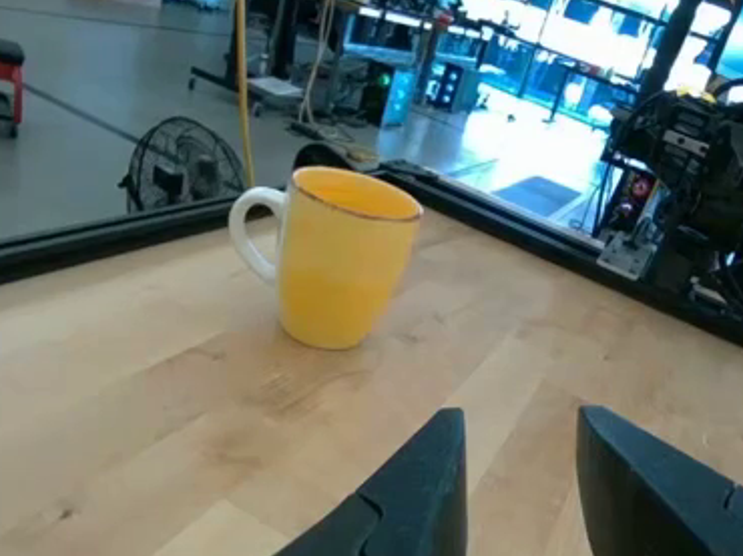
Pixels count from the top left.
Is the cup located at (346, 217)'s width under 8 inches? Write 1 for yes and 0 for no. 1
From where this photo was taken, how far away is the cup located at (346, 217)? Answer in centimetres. 38.3 centimetres
